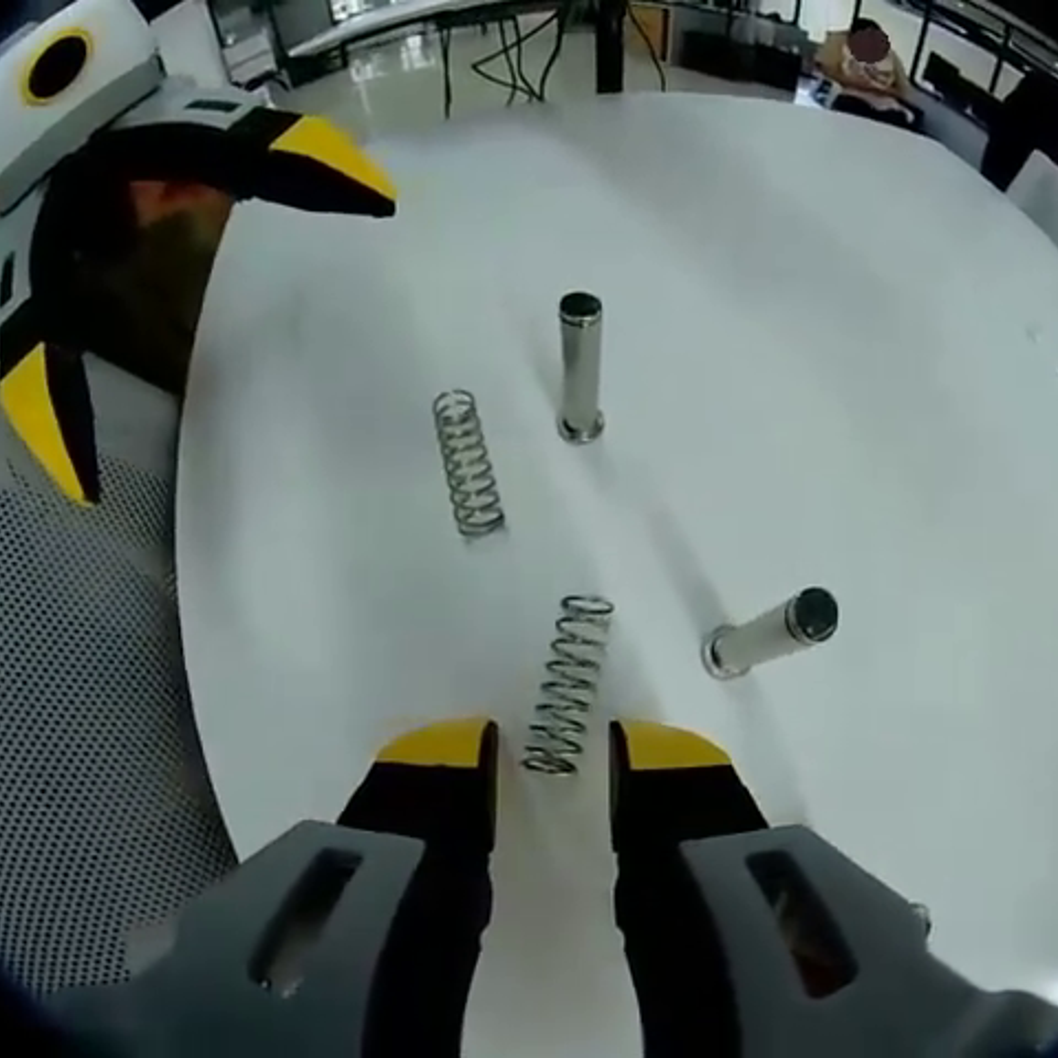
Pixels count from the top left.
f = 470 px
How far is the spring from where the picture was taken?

131 mm

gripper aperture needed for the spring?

17 mm

